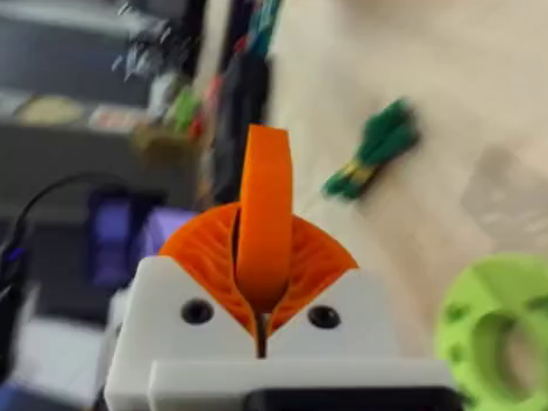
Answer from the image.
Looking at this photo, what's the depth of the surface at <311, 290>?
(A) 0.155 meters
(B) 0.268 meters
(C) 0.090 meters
(A)
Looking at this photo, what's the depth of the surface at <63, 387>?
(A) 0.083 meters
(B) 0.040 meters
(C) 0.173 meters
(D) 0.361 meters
(D)
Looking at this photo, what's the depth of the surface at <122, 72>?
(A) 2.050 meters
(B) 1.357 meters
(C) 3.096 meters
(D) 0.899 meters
(C)
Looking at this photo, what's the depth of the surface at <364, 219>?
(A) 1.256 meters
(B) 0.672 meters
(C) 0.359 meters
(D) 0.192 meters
(C)
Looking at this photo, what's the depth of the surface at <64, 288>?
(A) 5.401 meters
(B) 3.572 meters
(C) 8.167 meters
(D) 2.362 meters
(D)
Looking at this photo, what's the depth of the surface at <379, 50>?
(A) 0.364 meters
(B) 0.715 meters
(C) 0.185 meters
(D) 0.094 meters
(A)
